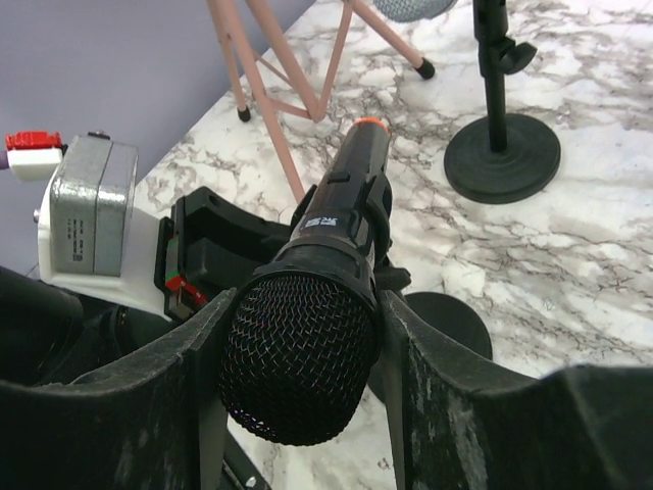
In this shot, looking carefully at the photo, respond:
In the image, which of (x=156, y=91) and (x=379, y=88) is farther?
(x=156, y=91)

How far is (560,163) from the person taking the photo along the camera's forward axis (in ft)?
1.30

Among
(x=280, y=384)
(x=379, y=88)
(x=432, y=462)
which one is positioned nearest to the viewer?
(x=432, y=462)

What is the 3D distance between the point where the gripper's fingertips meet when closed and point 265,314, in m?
0.04

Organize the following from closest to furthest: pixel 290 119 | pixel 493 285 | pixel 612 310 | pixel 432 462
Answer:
pixel 432 462 < pixel 612 310 < pixel 493 285 < pixel 290 119

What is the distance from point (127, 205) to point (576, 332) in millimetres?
335

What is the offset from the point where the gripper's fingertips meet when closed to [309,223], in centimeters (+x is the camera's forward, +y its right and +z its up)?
(1.1, -0.2, 2.9)

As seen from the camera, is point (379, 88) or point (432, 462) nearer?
point (432, 462)

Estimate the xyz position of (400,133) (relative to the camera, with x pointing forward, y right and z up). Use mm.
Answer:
(498, 88, 143)

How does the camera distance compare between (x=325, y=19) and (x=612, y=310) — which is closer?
(x=612, y=310)

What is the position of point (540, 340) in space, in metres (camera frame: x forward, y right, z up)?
(0.327, 0.173, -0.076)

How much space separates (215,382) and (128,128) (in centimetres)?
67.1

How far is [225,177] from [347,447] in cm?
40.5

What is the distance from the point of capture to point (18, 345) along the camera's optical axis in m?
0.17

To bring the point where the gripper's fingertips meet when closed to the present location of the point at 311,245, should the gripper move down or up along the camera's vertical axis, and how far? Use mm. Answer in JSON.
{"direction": "up", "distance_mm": 20}

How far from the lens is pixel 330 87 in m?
0.49

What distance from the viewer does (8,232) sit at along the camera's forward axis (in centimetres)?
61.5

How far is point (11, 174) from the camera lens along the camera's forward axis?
0.58m

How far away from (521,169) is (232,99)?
0.50 metres

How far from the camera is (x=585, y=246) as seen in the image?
0.35 m

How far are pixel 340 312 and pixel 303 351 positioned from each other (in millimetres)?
16

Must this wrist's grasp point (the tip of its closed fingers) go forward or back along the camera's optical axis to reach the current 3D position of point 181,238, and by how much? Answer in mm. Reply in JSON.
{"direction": "forward", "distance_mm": 38}

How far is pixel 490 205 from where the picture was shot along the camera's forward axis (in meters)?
0.40

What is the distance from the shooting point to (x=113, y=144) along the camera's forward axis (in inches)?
6.28

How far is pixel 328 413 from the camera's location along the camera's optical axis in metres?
0.10

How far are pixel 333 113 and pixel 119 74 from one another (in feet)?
1.13

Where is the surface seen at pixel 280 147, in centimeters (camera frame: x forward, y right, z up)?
(42.5, -5.3, 10.7)
